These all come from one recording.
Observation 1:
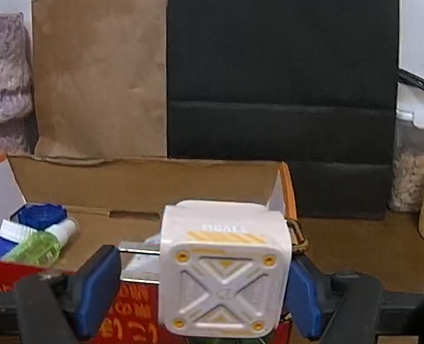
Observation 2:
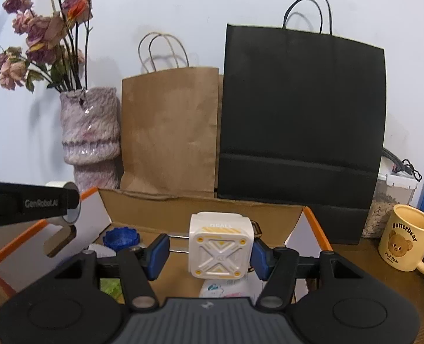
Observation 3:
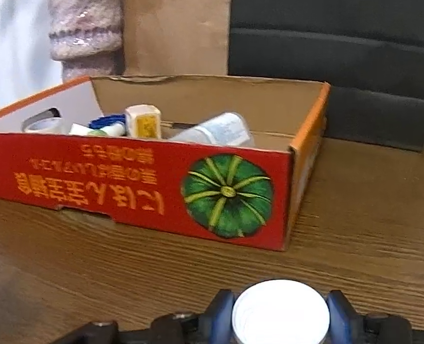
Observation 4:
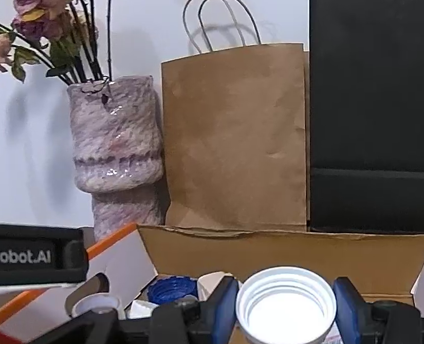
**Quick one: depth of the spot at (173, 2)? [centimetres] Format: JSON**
{"estimate_cm": 53.8}

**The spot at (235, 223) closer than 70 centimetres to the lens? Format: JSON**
{"estimate": true}

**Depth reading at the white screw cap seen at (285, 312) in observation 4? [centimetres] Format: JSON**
{"estimate_cm": 12.2}

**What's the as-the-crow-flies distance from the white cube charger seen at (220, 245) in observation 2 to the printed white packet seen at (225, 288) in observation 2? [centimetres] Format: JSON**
{"estimate_cm": 6.8}

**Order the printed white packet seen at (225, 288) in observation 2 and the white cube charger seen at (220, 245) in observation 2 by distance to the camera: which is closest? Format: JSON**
{"estimate": "white cube charger"}

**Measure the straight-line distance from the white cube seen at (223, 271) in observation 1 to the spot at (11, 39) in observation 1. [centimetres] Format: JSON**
{"estimate_cm": 53.0}

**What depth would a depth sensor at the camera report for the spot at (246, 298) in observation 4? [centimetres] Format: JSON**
{"estimate_cm": 12.4}

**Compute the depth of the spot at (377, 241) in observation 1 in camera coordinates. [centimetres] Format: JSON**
{"estimate_cm": 43.8}

